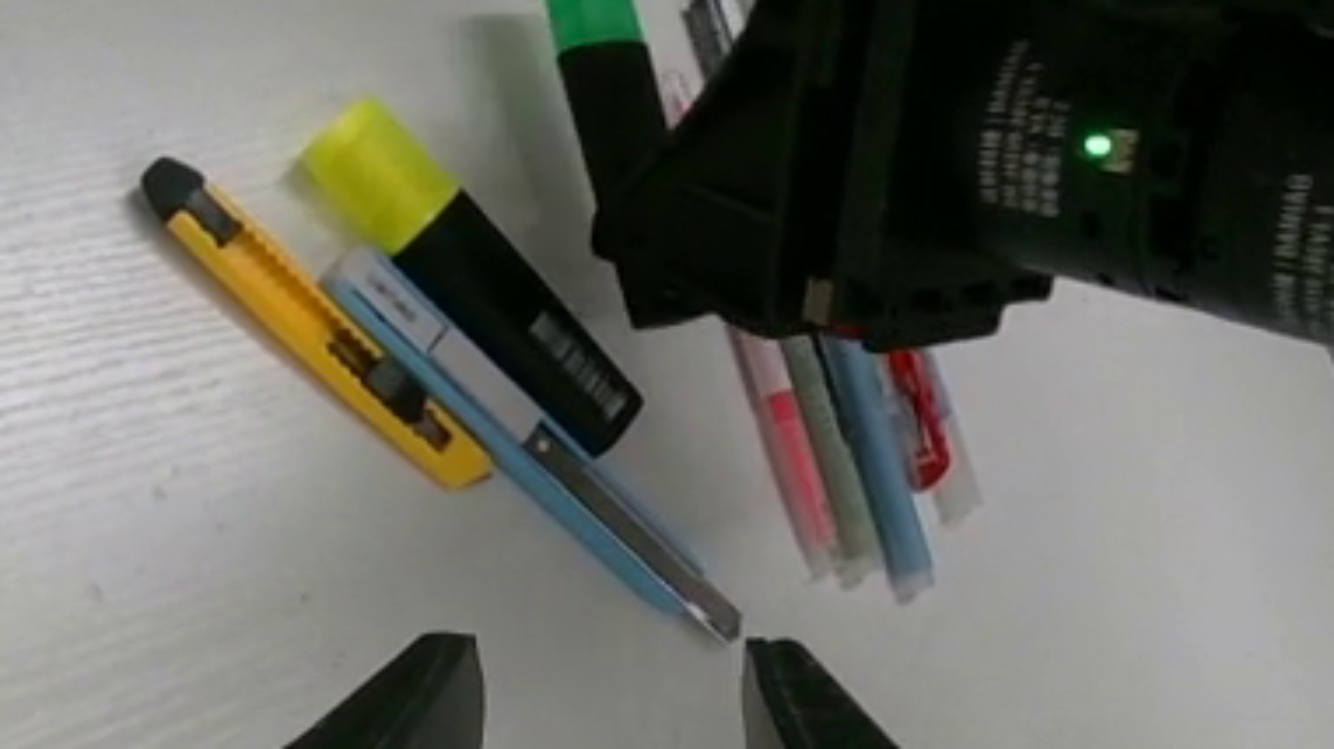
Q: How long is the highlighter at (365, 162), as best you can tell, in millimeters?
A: about 103 millimeters
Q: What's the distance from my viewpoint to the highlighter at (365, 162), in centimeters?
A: about 32 centimeters
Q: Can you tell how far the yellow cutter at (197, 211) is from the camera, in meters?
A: about 0.30 meters
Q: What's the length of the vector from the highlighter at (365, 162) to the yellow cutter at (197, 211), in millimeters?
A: about 43 millimeters
